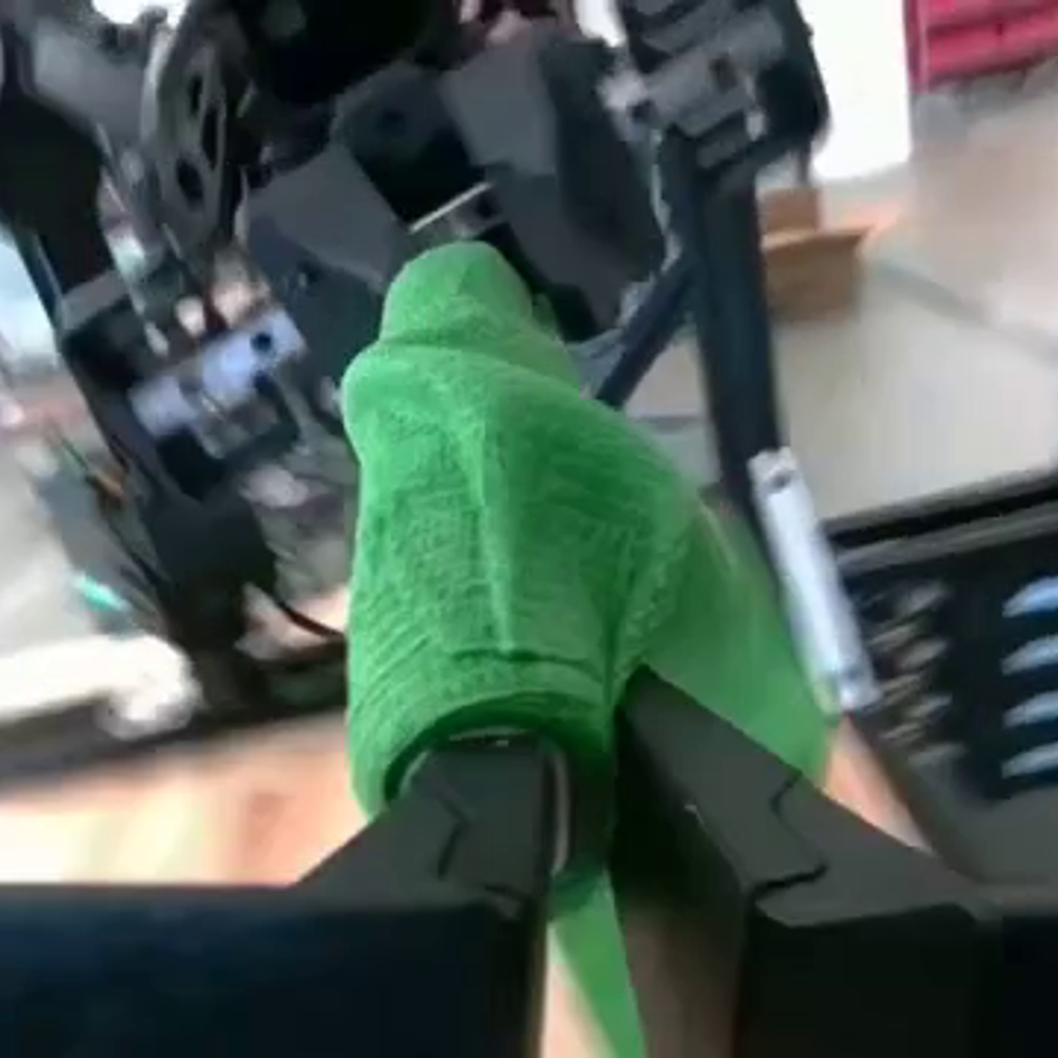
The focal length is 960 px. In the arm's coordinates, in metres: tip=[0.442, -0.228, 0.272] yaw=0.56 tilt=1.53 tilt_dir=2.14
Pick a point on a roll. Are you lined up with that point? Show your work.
Roll: at (501, 545)
Spot straight below the gripper: (579, 702)
Error right in the image ≈ -0.004 m
Error up in the image ≈ -0.004 m
Image right, in the arm's axes = (cos(yaw), sin(yaw)) = (cos(0.56), sin(0.56)) = (0.847, 0.531)
Image up, in the arm's axes = (-sin(yaw), cos(yaw)) = (-0.531, 0.847)
Move = error right · image right + error up · image up = -0.004 · (0.847, 0.531) + (-0.004) · (-0.531, 0.847) = (-0.001, -0.006) m
New position = tip + move = (0.442, -0.228) + (-0.001, -0.006) = (0.441, -0.234) m
Distance to move = √((-0.001)² + (-0.006)²) = 0.006 m
Lined up (within 0.02 m)? 0.006 < 0.02, so yes
